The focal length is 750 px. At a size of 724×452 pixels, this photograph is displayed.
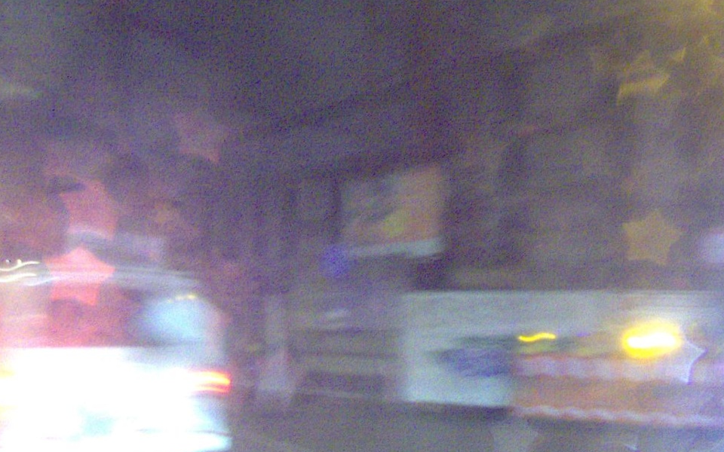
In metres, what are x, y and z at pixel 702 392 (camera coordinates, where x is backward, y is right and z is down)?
(-9.89, 4.71, 2.22)

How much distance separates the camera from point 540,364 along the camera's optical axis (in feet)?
35.4

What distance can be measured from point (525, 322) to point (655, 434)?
248 centimetres

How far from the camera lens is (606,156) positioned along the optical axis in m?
20.0

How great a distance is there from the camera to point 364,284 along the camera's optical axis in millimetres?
16118

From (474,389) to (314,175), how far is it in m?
18.1

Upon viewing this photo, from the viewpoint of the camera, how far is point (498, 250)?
21.4 metres

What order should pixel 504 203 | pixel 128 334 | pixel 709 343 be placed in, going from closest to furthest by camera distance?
1. pixel 128 334
2. pixel 709 343
3. pixel 504 203

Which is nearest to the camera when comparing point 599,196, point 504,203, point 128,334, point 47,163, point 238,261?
point 128,334

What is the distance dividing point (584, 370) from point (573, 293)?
1065 cm

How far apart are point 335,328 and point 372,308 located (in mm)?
2117

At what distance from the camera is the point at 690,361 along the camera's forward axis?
9889mm

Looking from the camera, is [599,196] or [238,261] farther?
[238,261]

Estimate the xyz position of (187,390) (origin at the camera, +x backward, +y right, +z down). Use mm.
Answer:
(-6321, -1449, 1337)

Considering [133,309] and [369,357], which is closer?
[133,309]

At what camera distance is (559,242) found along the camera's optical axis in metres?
21.3

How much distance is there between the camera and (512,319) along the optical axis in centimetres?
1139

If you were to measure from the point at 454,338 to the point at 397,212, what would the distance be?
624 cm

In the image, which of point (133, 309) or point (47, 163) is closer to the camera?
point (133, 309)

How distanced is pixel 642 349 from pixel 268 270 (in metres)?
22.4

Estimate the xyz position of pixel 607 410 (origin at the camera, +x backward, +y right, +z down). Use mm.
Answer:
(-10230, 3476, 2527)

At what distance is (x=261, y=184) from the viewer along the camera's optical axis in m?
30.6

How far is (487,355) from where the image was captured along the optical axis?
1157 centimetres
